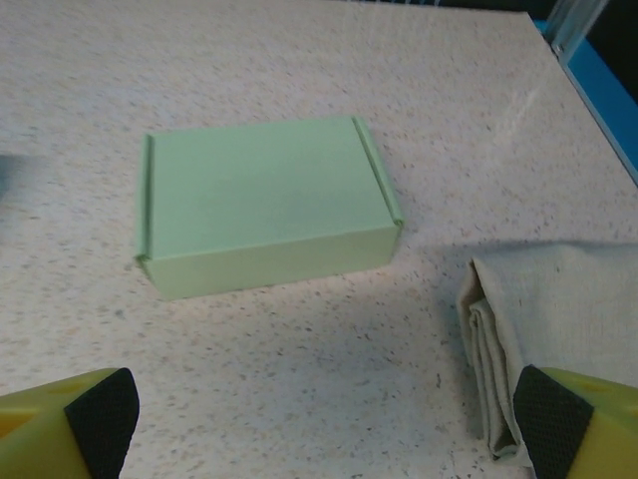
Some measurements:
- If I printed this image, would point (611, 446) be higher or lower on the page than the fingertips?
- lower
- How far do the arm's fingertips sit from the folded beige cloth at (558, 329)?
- 6.1 in
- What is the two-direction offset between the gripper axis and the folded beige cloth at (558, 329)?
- 4.6 in to the right, 2.0 in down
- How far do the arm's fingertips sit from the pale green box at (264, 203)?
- 6.1 in
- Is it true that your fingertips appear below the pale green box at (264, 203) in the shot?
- yes
